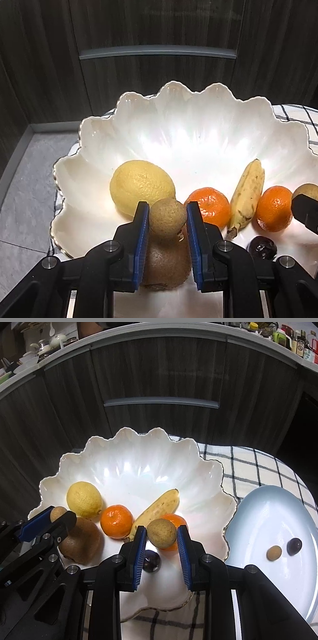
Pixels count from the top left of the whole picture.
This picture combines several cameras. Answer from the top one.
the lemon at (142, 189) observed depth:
17.4cm
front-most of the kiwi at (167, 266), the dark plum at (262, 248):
The kiwi
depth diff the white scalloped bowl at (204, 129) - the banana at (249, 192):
8.3cm
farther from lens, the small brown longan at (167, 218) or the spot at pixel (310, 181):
The spot at pixel (310, 181)
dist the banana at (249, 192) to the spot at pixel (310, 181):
8.5cm
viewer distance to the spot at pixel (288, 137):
22.5cm
